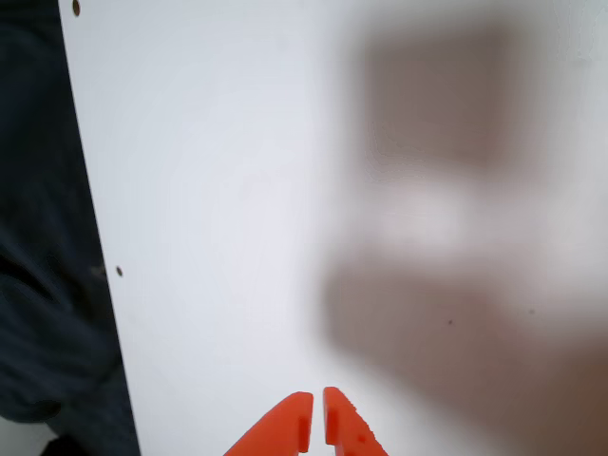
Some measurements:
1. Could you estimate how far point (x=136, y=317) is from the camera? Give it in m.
0.247 m
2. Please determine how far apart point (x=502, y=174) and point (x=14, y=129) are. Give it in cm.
36.6 cm
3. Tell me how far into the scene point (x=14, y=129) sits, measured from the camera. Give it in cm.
28.2 cm
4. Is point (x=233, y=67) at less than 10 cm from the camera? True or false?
False
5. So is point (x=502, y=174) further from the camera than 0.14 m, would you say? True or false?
False
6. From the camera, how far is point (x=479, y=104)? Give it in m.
0.093 m
